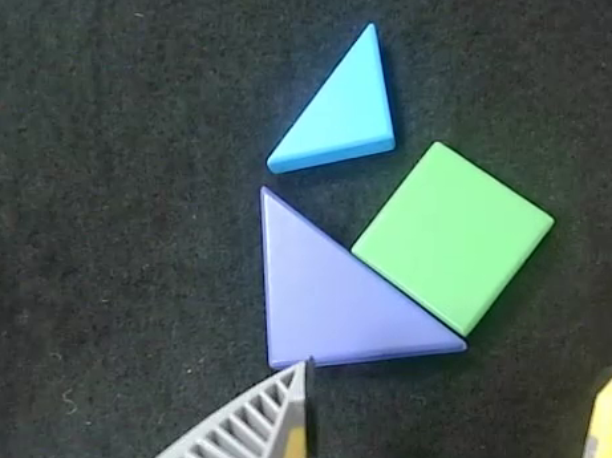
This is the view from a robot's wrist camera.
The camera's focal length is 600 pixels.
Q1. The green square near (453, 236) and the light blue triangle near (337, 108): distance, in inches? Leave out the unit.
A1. 1.8

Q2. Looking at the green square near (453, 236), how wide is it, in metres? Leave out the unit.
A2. 0.034

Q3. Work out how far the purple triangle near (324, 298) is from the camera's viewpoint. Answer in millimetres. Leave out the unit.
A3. 142

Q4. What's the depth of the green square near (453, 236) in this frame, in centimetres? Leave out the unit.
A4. 14.0

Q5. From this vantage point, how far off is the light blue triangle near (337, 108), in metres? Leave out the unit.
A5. 0.155

